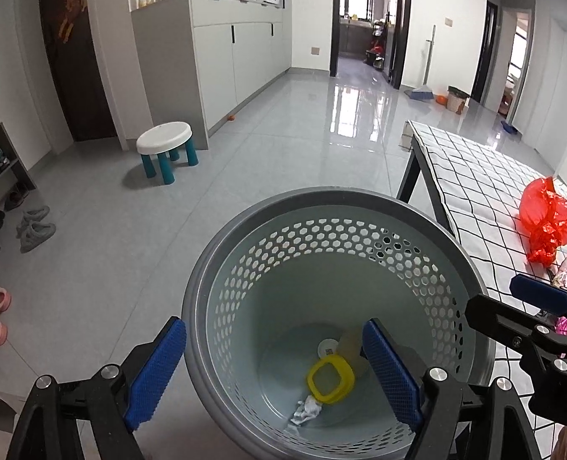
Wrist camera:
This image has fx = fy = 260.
camera range to the grey perforated bin at (x=232, y=264): 236 millimetres
additional distance the spot at (x=402, y=125) beyond the crumpled white scrap at (x=304, y=411): 1381 millimetres
distance from camera to the yellow square lid at (x=331, y=380): 329 millimetres
true distance the crumpled white scrap at (x=304, y=411) to the yellow square lid at (x=331, y=380): 63 millimetres
farther target (the spot at (x=272, y=183), the spot at (x=285, y=134)): the spot at (x=285, y=134)
nearest to cam (the spot at (x=271, y=192)|the spot at (x=285, y=230)): the spot at (x=285, y=230)
relative depth the spot at (x=395, y=159) wrt the spot at (x=232, y=414): 1168 millimetres
